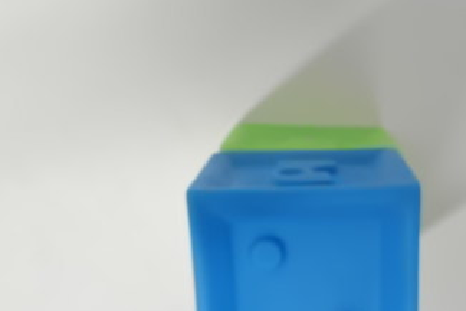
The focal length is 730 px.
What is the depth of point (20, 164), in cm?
27.1
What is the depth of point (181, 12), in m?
0.254
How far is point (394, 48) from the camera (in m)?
0.257
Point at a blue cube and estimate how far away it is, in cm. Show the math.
Pixel: (305, 236)
Opposite edges: (196, 276), (417, 272)
Apparent span = sqrt((417 - 196)^2 + (276 - 272)^2) = 221 px
True span: about 5.2 cm
Distance = focal length * true span / apparent span = 730 * 5.2 / 221 = 17.2 cm
